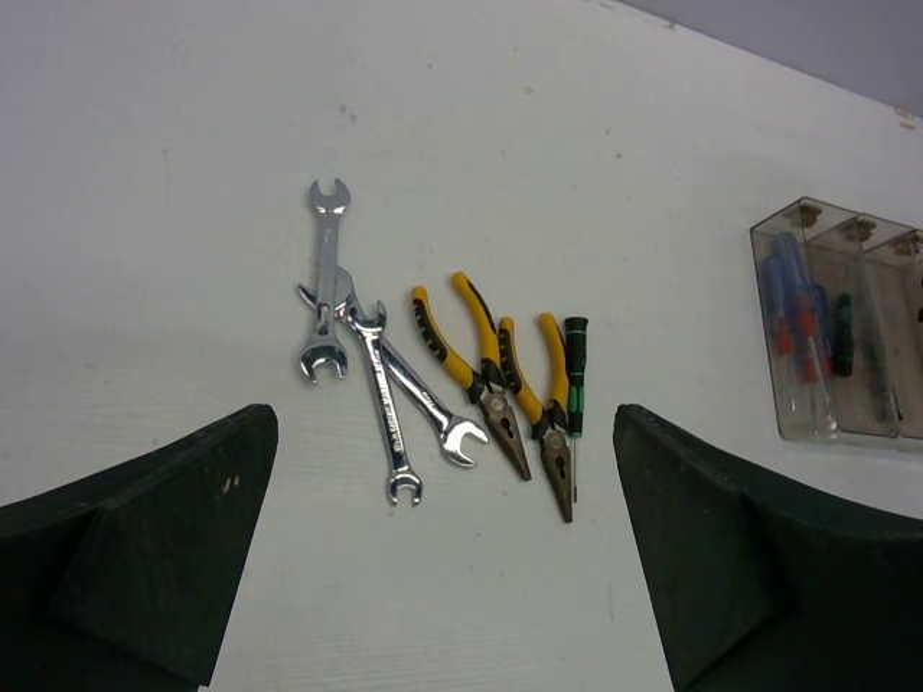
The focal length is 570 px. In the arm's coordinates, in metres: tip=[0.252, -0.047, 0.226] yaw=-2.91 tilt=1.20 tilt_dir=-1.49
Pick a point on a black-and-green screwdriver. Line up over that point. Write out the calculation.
Black-and-green screwdriver: pixel (574, 325)
Where the gripper would land: (329, 478)
Gap right in the image ≈ 0.188 m
Gap up in the image ≈ 0.125 m
Image right, in the arm's axes = (cos(yaw), sin(yaw)) = (cos(-2.91), sin(-2.91)) = (-0.973, -0.230)
Image up, in the arm's axes = (-sin(yaw), cos(yaw)) = (0.230, -0.973)
Move = gap right × image right + gap up × image up = 0.188 × (-0.973, -0.230) + 0.125 × (0.230, -0.973) = (-0.154, -0.165) m
Target = tip + move = (0.252, -0.047) + (-0.154, -0.165) = (0.098, -0.212) m
Length of the move = √((-0.154)² + (-0.165)²) = 0.226 m
Lined up already (within 0.02 m)? 0.226 ≥ 0.02, so no
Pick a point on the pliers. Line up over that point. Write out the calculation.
Pliers: pixel (485, 385)
Where the gripper would land: (329, 478)
Gap right in the image ≈ 0.108 m
Gap up in the image ≈ 0.069 m
Image right, in the arm's axes = (cos(yaw), sin(yaw)) = (cos(-2.91), sin(-2.91)) = (-0.973, -0.230)
Image up, in the arm's axes = (-sin(yaw), cos(yaw)) = (0.230, -0.973)
Move = gap right × image right + gap up × image up = 0.108 × (-0.973, -0.230) + 0.069 × (0.230, -0.973) = (-0.089, -0.092) m
Target = tip + move = (0.252, -0.047) + (-0.089, -0.092) = (0.163, -0.139) m
Length of the move = √((-0.089)² + (-0.092)²) = 0.128 m
Lined up already (within 0.02 m)? 0.128 ≥ 0.02, so no
